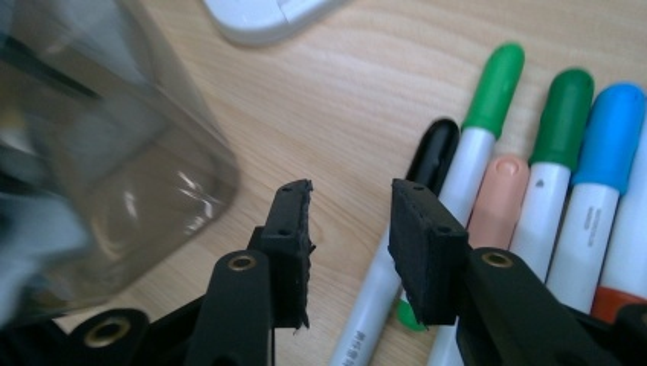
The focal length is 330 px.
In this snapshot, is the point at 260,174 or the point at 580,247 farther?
the point at 260,174

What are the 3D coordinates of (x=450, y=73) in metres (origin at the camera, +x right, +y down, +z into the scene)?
(0.066, -0.056, 0.169)

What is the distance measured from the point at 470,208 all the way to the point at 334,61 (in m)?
0.11

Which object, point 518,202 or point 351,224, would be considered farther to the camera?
point 351,224

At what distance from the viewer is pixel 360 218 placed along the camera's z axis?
0.16 metres

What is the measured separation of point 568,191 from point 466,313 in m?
0.10

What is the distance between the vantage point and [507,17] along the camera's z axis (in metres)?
0.17

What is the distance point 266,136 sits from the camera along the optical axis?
186mm

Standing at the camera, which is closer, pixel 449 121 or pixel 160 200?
pixel 449 121

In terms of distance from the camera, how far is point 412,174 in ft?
0.49

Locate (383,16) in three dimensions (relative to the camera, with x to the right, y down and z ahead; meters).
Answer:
(0.035, -0.095, 0.188)

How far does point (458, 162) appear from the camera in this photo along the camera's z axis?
144 mm

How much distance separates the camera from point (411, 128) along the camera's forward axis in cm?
16.7

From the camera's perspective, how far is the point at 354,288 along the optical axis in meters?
0.15

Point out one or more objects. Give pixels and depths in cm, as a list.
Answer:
- black-capped marker [438,148]: 14.7 cm

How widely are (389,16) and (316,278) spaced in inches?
5.86

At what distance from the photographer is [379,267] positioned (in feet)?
0.47

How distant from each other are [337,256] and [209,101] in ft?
0.40
